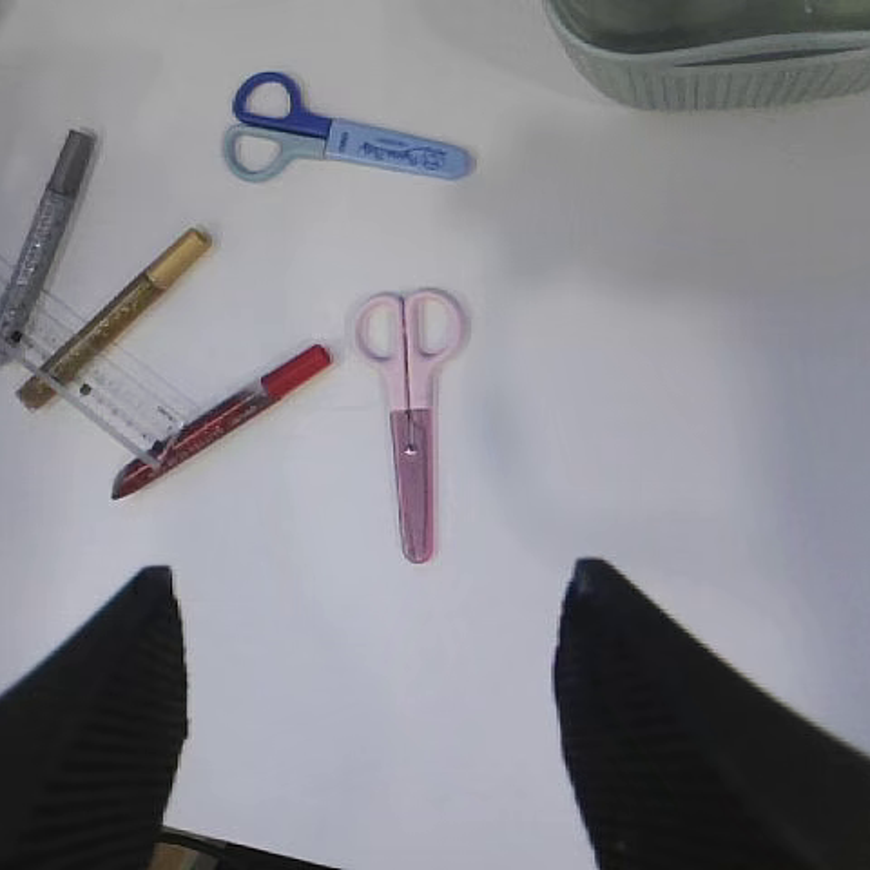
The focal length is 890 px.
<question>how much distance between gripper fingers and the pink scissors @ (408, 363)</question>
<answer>The pink scissors @ (408, 363) are 29.2 cm away.</answer>
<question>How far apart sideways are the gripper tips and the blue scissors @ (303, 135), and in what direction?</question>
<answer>2.3 cm left.</answer>
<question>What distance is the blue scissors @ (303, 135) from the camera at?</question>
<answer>Depth: 42.9 cm.</answer>
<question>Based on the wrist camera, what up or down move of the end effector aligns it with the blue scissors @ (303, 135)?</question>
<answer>1.2 cm up in the tool frame.</answer>
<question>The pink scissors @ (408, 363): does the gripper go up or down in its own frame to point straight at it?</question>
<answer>Go down.</answer>
